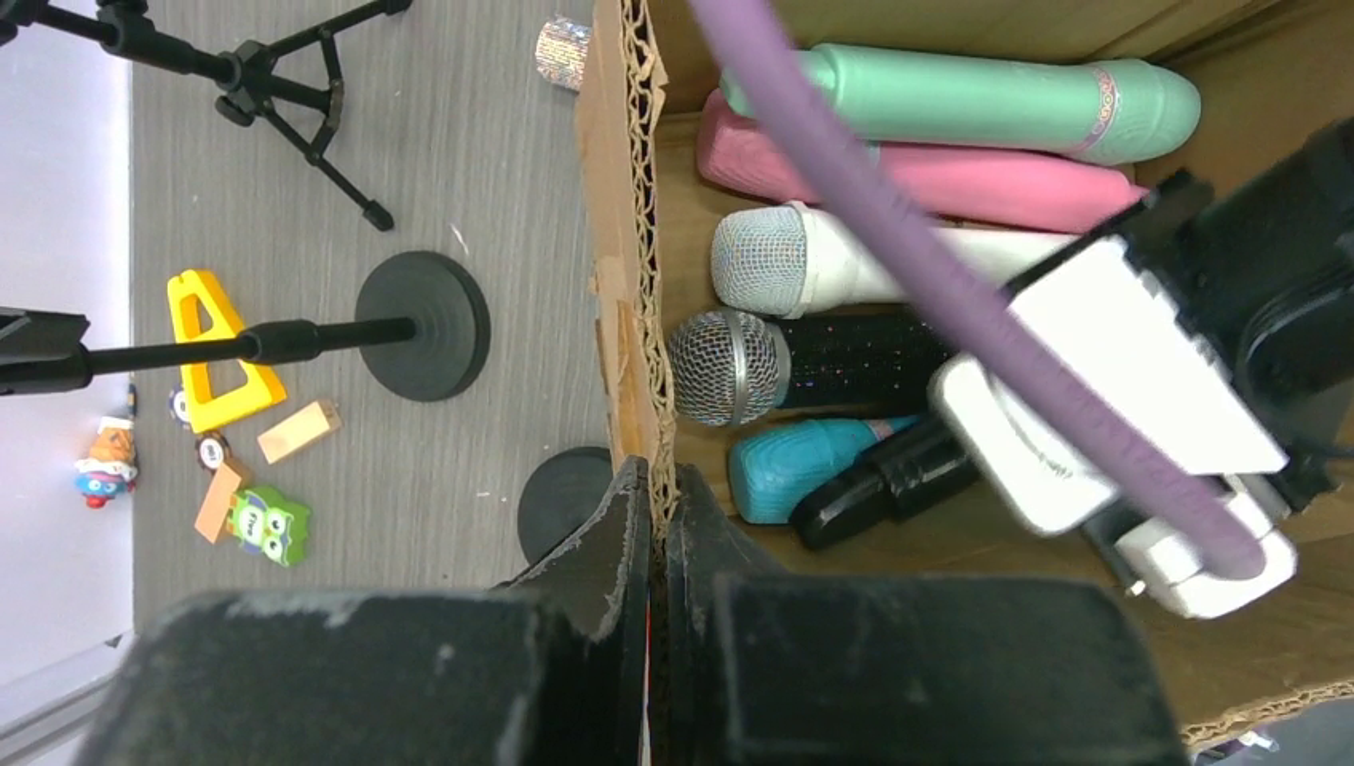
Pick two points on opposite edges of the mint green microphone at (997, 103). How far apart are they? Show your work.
True size ~ 3.3 cm
Edge pixels: (996, 146), (1000, 60)
Apparent size = sqrt((1000 - 996)**2 + (146 - 60)**2) = 86 px
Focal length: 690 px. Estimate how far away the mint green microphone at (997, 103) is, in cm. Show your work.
Depth = focal length * true size / apparent size = 690 * 3.3 / 86 = 26.5 cm
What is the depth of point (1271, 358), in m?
0.166
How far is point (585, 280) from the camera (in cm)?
46.4
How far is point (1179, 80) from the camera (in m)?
0.306
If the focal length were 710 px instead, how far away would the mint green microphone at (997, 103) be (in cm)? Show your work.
Depth = focal length * true size / apparent size = 710 * 3.3 / 86 = 27.2 cm
